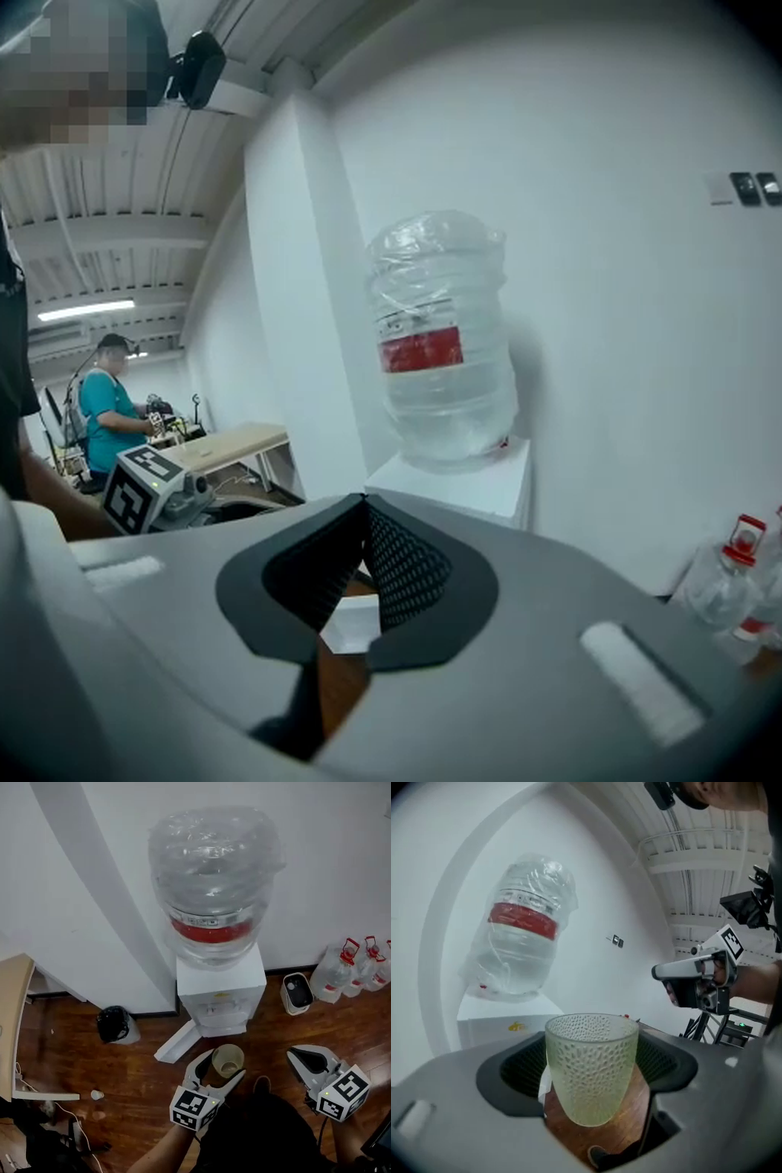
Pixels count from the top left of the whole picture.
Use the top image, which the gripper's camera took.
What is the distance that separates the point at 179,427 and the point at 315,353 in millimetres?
2482

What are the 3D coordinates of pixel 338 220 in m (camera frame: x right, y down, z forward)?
(-0.185, -0.632, 0.724)

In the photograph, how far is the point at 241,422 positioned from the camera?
2.00m

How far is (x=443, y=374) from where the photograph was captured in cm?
37.3

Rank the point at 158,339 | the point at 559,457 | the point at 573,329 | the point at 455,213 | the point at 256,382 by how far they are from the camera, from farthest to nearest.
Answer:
1. the point at 158,339
2. the point at 256,382
3. the point at 559,457
4. the point at 573,329
5. the point at 455,213

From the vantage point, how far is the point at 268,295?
909mm

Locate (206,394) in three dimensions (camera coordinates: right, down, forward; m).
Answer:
(-2.537, 0.062, 2.639)

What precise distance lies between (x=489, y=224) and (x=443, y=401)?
62.0 centimetres

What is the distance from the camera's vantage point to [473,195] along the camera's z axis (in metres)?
0.60

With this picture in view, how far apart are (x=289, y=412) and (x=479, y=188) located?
114.2 cm

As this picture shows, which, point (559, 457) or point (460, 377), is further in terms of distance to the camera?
point (559, 457)

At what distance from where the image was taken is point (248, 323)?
1.52m

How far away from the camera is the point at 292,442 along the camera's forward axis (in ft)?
3.39

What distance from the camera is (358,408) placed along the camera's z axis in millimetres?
724

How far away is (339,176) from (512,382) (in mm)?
1036

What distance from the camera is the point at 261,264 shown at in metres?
0.90

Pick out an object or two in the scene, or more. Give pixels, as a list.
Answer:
- teal shirt (113, 411)

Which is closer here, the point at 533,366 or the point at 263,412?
the point at 533,366
